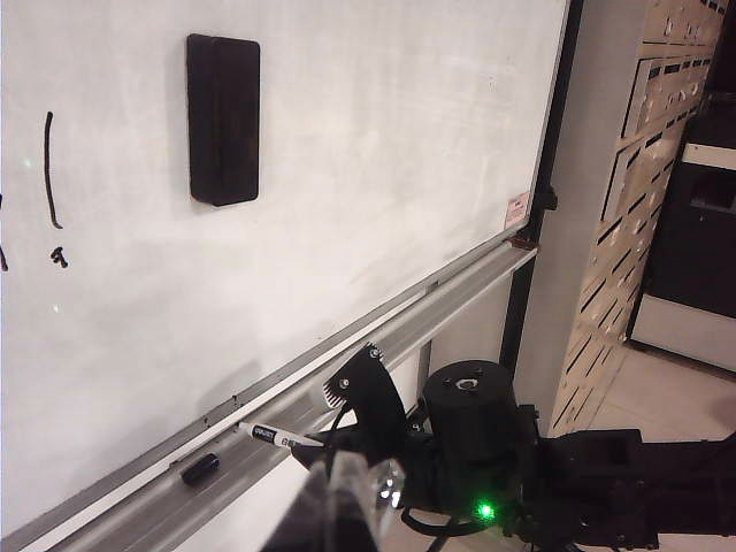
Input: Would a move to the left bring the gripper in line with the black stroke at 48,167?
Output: yes
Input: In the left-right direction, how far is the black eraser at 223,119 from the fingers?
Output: 11 centimeters to the left
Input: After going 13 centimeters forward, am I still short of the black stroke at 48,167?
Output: yes
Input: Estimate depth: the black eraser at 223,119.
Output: roughly 40 centimeters
